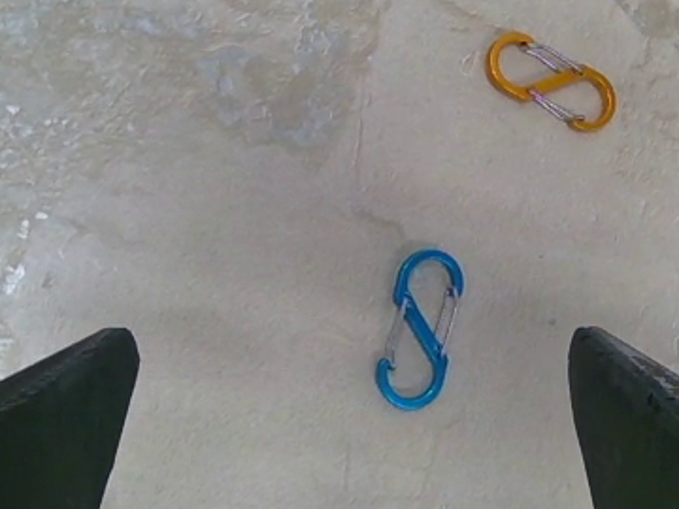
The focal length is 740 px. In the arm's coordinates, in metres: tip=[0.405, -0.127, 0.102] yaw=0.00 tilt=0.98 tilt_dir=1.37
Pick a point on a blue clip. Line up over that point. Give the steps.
Blue clip: at (408, 310)
Spot straight below the gripper: (283, 332)
Gap right in the picture: about 0.040 m
Gap up in the picture: about 0.007 m
Picture right, in the arm's axes = (cos(yaw), sin(yaw)) = (cos(0.00), sin(0.00)) = (1.000, 0.000)
Picture up, in the arm's axes = (-sin(yaw), cos(yaw)) = (0.000, 1.000)
Move = gap right * picture right + gap up * picture up = 0.040 * (1.000, 0.000) + 0.007 * (0.000, 1.000) = (0.040, 0.007) m
New position = tip + move = (0.405, -0.127) + (0.040, 0.007) = (0.445, -0.120) m
Distance to move = sqrt(0.040^2 + 0.007^2) = 0.041 m
Lined up before moving (within 0.02 m)? 0.041 >= 0.02, so no
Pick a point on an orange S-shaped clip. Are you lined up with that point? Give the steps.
Orange S-shaped clip: at (566, 72)
Spot straight below the gripper: (283, 332)
Gap right in the picture: about 0.098 m
Gap up in the picture: about 0.090 m
Picture right, in the arm's axes = (cos(yaw), sin(yaw)) = (cos(0.00), sin(0.00)) = (1.000, 0.000)
Picture up, in the arm's axes = (-sin(yaw), cos(yaw)) = (0.000, 1.000)
Move = gap right * picture right + gap up * picture up = 0.098 * (1.000, 0.000) + 0.090 * (0.000, 1.000) = (0.098, 0.090) m
New position = tip + move = (0.405, -0.127) + (0.098, 0.090) = (0.503, -0.037) m
Distance to move = sqrt(0.098^2 + 0.090^2) = 0.133 m
Lined up (within 0.02 m)? 0.133 >= 0.02, so no
